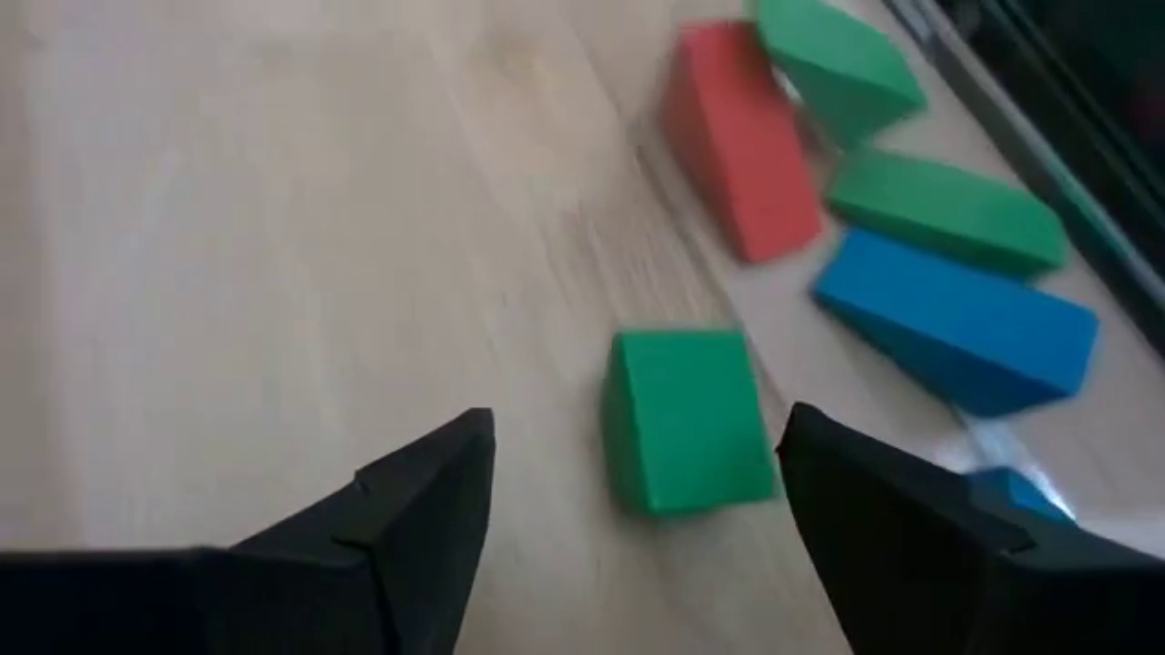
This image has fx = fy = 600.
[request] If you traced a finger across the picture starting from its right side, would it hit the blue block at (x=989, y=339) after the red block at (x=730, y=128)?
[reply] no
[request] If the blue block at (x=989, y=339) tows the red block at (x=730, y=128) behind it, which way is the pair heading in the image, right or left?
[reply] right
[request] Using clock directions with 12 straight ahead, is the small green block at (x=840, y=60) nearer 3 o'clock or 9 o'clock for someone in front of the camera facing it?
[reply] 9 o'clock
